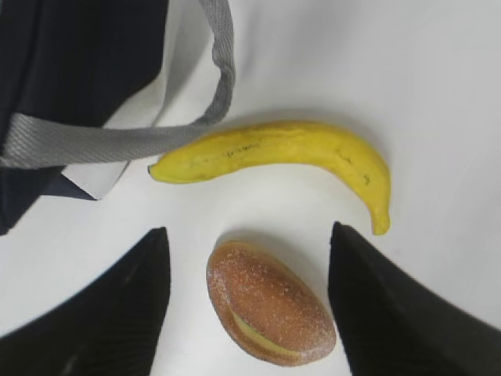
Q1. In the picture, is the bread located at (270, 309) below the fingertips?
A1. Yes.

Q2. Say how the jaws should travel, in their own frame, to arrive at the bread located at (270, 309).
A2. It's 0.016 meters to the right, 0.119 meters down and 0.101 meters forward.

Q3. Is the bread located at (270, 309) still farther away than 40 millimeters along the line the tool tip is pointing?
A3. Yes

